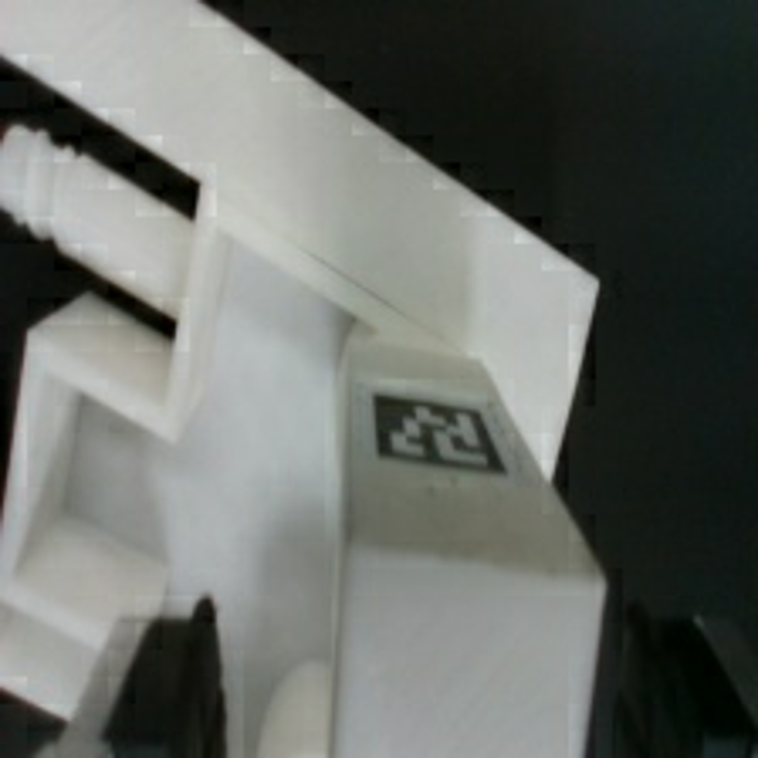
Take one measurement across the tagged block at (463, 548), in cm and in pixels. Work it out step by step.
Real size: about 3.2 cm
Edge pixels: (346, 544), (590, 554)
Apparent size = sqrt((590 - 346)^2 + (554 - 544)^2) = 244 px
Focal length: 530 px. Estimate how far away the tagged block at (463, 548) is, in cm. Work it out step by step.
Distance = focal length * real size / apparent size = 530 * 3.2 / 244 = 7.0 cm
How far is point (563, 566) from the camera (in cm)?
6.6
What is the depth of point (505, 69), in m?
0.151
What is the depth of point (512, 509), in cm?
7.5
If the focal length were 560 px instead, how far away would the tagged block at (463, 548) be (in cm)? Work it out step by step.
Distance = focal length * real size / apparent size = 560 * 3.2 / 244 = 7.3 cm
